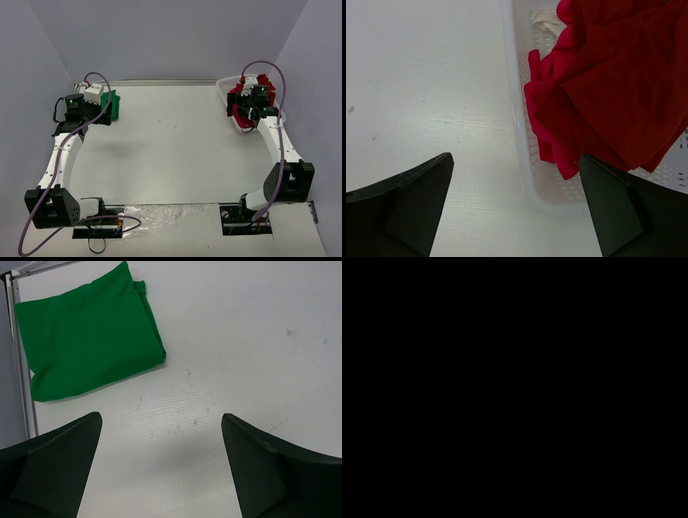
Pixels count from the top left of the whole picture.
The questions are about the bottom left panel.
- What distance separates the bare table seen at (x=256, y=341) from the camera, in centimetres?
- 36.6 cm.
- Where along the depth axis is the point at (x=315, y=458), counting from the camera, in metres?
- 0.067 m.
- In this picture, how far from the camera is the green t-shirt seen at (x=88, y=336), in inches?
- 14.0 in.
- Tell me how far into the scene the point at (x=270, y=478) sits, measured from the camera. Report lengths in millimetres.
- 79 mm.
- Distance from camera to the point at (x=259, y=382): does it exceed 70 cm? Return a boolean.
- False
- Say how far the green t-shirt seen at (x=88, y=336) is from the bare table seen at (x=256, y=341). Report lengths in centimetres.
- 29.3 cm.
